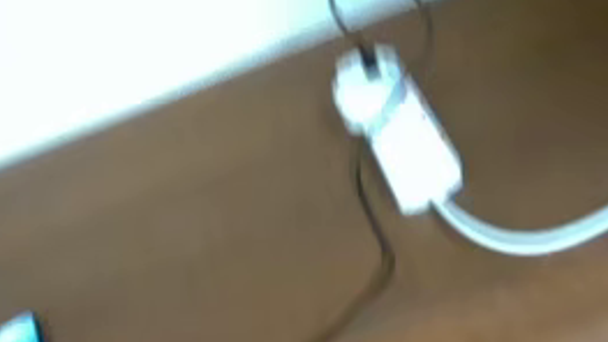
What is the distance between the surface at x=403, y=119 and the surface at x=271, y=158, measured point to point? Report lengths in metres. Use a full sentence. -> The surface at x=403, y=119 and the surface at x=271, y=158 are 0.147 metres apart.
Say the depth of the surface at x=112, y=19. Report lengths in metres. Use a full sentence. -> The camera is separated from the surface at x=112, y=19 by 0.831 metres.
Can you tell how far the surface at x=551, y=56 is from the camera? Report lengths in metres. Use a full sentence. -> The range from the camera to the surface at x=551, y=56 is 0.772 metres.
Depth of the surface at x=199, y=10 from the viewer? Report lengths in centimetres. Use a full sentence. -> The estimated depth of the surface at x=199, y=10 from the camera is 85.0 centimetres.
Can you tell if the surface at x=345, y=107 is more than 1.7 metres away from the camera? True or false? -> false
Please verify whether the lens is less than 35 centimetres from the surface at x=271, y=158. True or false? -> false
